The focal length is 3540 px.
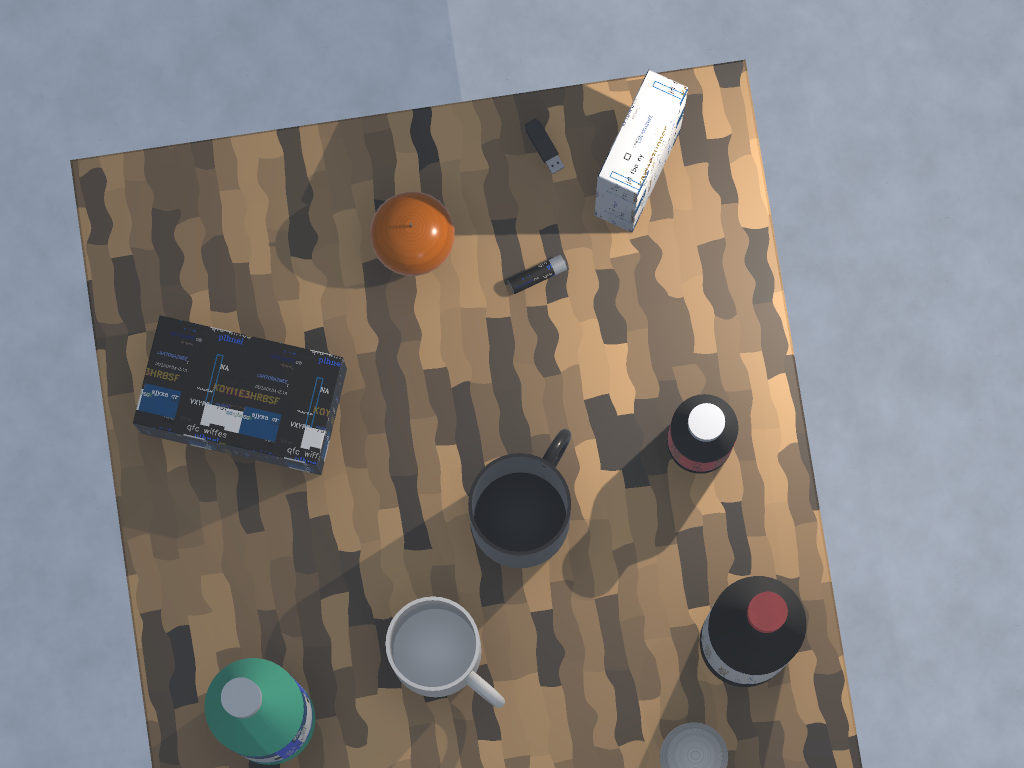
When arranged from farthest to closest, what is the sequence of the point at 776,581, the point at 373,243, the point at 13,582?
the point at 13,582 > the point at 373,243 > the point at 776,581

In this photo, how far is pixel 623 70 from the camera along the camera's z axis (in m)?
4.014

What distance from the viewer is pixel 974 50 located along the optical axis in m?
4.015

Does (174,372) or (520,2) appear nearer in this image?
(174,372)

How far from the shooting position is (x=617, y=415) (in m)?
3.008

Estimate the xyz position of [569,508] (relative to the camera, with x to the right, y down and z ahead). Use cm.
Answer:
(4.7, 10.1, 288.9)

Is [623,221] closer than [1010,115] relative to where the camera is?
Yes

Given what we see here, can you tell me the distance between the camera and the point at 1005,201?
398.9 centimetres

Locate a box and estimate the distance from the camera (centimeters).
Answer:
[240,395], 294.5 centimeters

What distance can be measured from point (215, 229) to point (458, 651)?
0.418 meters

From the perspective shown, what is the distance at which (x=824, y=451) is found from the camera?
394.8 cm

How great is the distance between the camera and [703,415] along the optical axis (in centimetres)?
288.5

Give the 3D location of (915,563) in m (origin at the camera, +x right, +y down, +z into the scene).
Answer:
(0.447, 0.199, 3.928)

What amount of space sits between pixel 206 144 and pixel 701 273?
439 millimetres

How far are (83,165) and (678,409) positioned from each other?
560mm

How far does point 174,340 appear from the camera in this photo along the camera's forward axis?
2953 millimetres

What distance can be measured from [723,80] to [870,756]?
110.1 centimetres

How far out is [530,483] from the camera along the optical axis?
117.94 inches

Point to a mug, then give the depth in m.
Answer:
(437,649), 2.975 m
